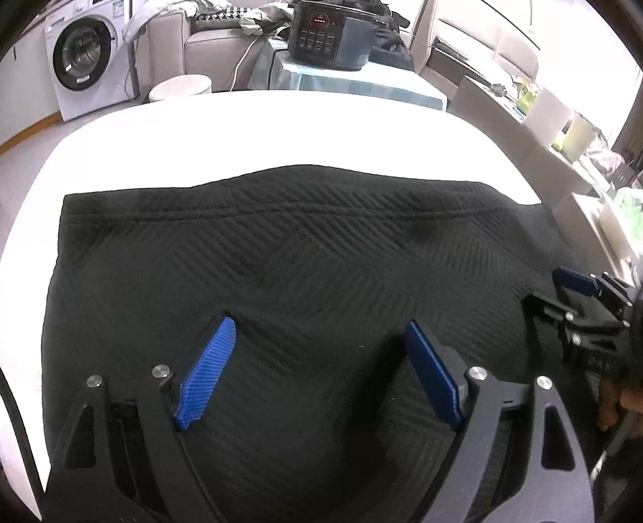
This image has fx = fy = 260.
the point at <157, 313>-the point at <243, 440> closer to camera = the point at <243, 440>
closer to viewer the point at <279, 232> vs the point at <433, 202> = the point at <279, 232>
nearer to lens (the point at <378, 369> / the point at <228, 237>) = the point at <378, 369>
